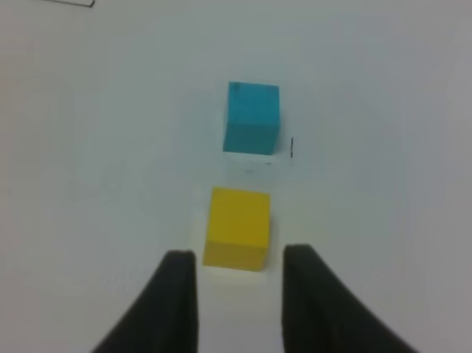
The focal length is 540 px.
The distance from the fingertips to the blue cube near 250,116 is 30 cm.
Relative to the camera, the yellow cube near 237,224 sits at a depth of 36 cm.
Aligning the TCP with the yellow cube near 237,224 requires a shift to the right.
